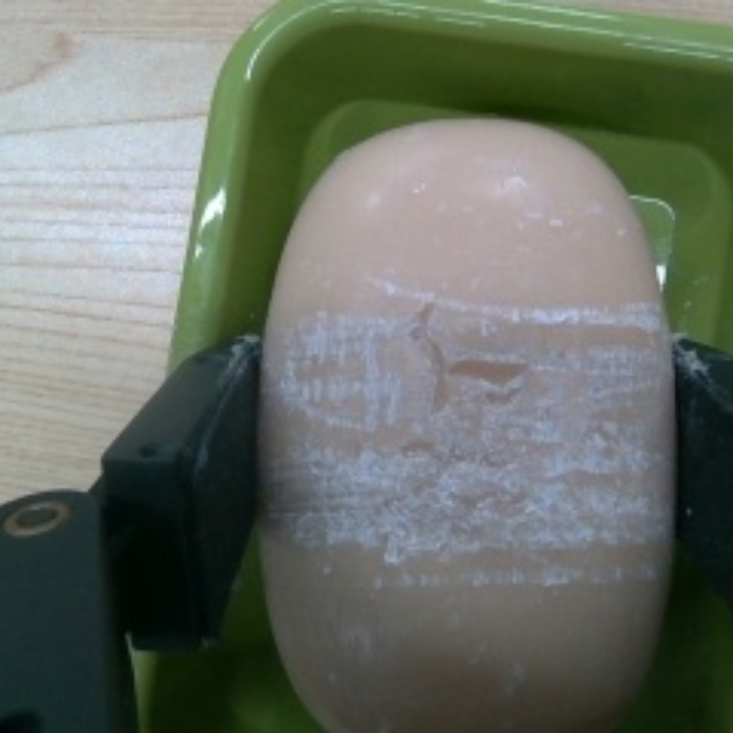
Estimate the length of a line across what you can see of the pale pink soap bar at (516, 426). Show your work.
Real size ≈ 5.2 cm
Endpoints: (261, 426), (673, 426)
Apparent size = 673 − 261 = 412 px
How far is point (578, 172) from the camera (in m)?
0.079
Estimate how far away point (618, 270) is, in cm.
7.7
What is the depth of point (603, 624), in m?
0.079
